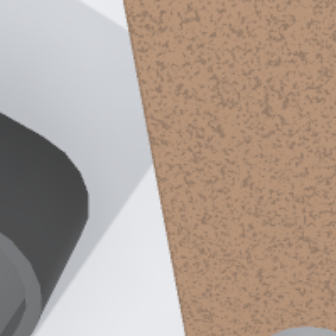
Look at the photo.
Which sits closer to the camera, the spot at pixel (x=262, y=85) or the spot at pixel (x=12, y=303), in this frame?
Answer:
spot at pixel (x=262, y=85)
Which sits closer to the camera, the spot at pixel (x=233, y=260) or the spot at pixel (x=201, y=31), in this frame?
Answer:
spot at pixel (x=201, y=31)
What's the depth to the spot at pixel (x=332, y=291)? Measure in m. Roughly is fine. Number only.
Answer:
0.18
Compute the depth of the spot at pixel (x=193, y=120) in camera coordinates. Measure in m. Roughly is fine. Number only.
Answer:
0.16
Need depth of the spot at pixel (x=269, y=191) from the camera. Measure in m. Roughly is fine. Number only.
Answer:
0.17
